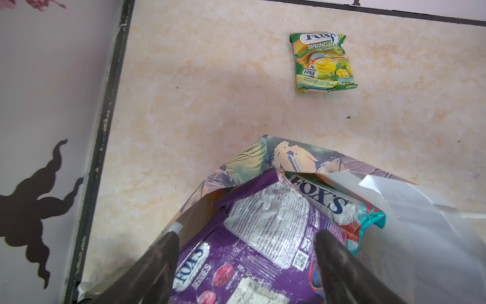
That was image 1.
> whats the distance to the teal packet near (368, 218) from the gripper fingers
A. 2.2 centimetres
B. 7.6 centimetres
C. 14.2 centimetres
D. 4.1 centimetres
C
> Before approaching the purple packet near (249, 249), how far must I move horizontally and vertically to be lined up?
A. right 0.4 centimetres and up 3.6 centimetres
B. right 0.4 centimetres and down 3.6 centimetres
B
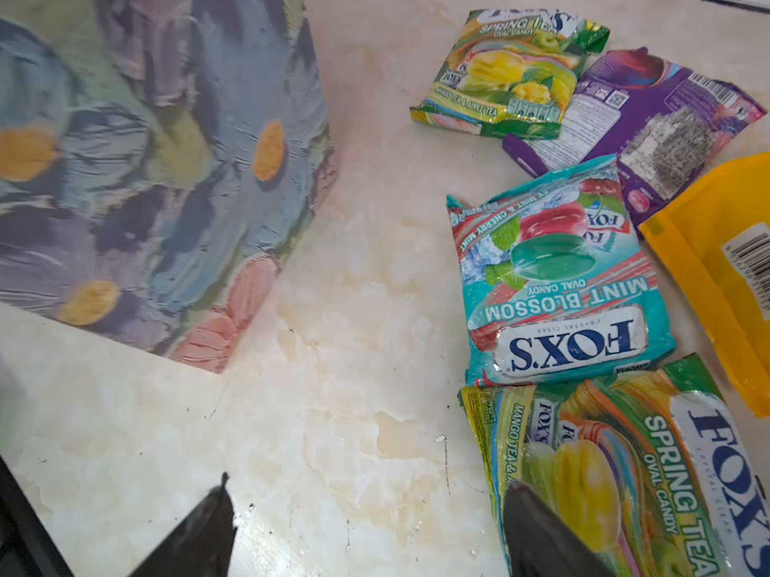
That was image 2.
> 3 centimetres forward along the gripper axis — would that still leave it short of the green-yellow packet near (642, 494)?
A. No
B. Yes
B
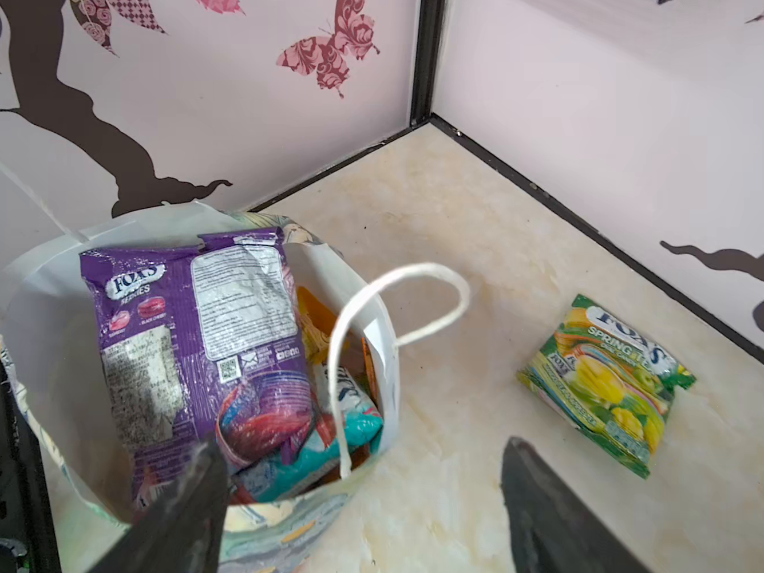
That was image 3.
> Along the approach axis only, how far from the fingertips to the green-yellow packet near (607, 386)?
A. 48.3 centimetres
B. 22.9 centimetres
B
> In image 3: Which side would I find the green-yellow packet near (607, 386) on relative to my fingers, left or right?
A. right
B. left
A
